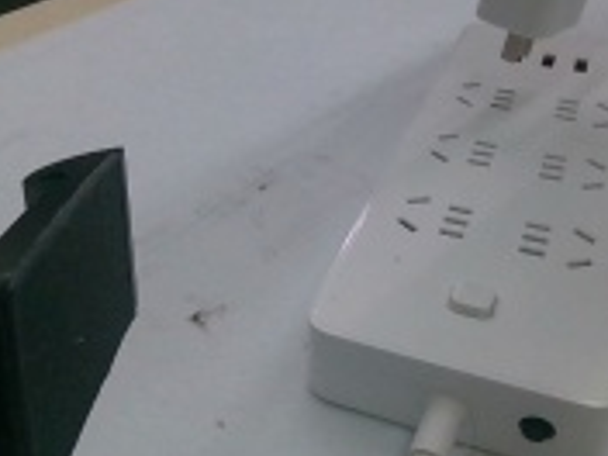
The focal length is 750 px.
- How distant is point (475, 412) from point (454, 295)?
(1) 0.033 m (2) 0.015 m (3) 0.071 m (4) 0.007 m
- 1
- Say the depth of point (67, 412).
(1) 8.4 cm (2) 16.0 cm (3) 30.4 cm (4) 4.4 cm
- 1
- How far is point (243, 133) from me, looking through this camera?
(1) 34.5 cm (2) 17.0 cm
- 1
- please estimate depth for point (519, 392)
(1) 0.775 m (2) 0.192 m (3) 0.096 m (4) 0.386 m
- 2
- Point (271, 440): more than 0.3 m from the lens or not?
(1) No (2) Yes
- 1
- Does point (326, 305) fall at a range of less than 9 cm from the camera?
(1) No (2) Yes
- 1
